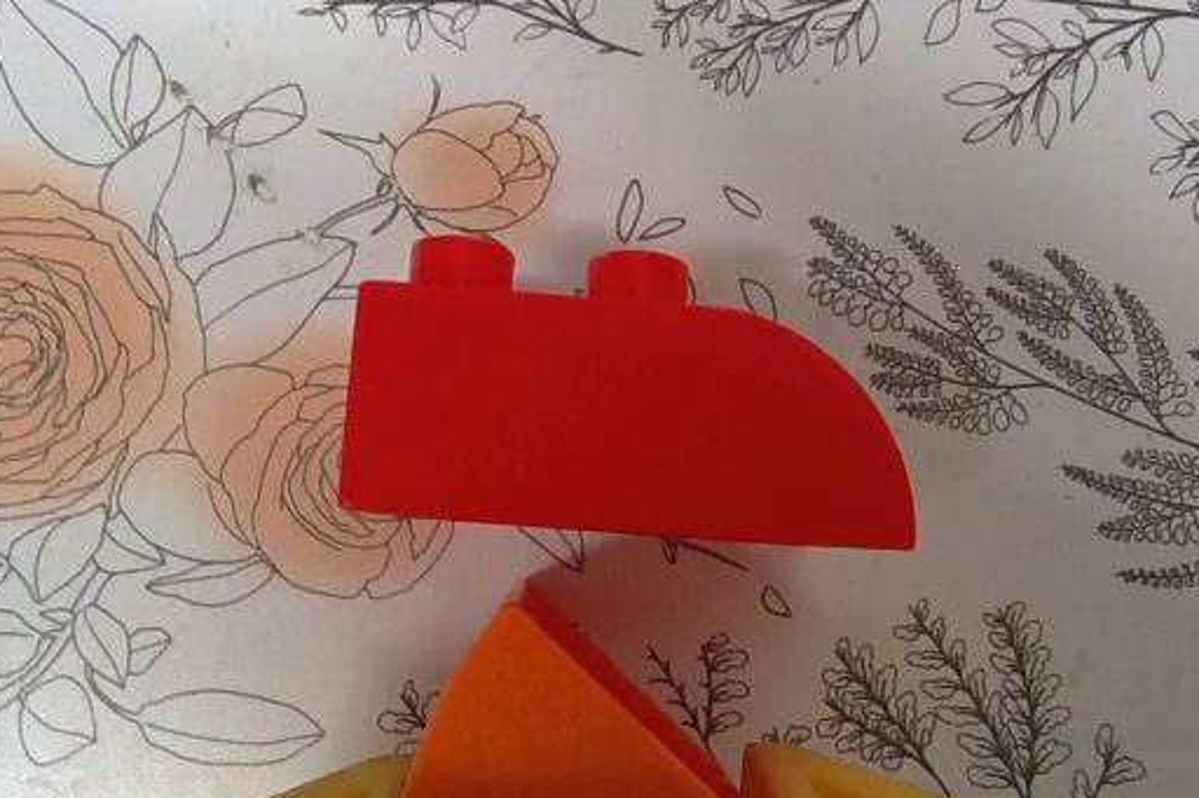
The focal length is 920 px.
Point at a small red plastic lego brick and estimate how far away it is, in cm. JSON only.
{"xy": [626, 408], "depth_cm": 7.5}
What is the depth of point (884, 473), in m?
0.076
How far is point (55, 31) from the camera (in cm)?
10.8
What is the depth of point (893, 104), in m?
0.111
